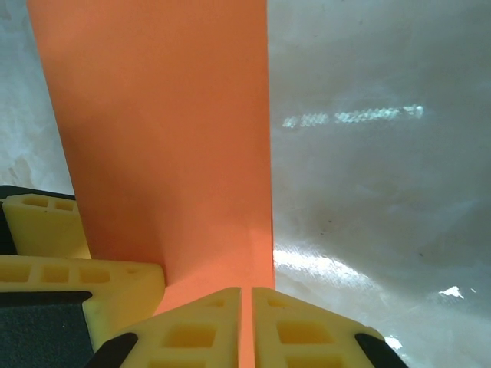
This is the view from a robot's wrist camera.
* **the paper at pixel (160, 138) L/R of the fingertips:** left
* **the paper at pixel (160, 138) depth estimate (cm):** 11.0
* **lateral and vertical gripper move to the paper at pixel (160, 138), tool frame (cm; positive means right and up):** [-3.1, 4.1]
